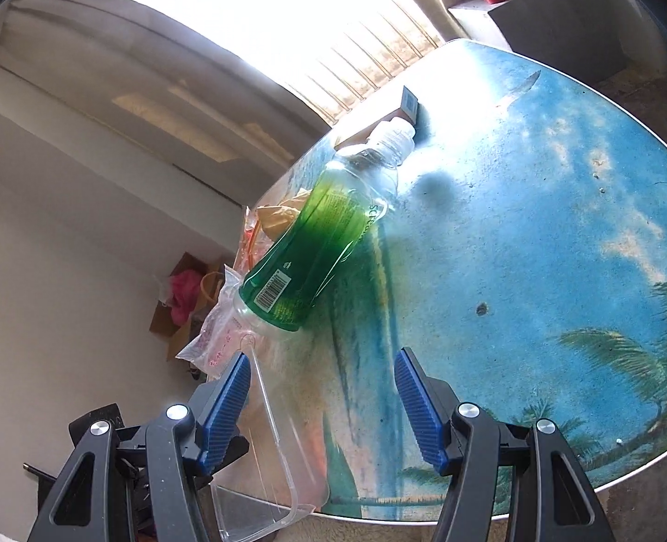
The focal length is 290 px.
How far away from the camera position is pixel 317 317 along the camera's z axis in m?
0.27

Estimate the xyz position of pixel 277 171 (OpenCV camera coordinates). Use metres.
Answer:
(-0.255, -0.457, 1.242)

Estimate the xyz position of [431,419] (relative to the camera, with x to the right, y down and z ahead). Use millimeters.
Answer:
(30, 44, 75)

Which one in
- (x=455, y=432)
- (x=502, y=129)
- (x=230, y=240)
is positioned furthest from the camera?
(x=230, y=240)

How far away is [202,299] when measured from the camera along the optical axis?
4.029ft

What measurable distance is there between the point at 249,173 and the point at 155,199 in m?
0.47

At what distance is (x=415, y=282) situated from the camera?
0.20 m

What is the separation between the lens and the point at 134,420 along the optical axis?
1.09 m

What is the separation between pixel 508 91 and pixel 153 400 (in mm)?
1776

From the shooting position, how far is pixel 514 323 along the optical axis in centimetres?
13.1

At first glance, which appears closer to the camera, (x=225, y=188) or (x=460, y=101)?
(x=460, y=101)

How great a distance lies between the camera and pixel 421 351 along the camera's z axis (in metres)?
0.17

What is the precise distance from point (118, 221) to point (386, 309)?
1.44 metres

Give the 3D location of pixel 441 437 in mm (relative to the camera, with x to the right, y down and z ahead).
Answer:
(32, 47, 68)

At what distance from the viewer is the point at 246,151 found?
1158 millimetres

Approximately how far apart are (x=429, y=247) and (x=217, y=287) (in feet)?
3.80

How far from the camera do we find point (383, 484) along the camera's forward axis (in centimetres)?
13.6

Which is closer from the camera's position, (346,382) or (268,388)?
(346,382)

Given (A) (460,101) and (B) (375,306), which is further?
(A) (460,101)

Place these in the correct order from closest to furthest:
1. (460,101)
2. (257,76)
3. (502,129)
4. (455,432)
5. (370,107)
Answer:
(455,432)
(502,129)
(460,101)
(370,107)
(257,76)

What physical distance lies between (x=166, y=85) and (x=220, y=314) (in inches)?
47.17

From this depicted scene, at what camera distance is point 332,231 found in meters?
0.24

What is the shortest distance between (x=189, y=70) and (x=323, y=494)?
51.73 inches
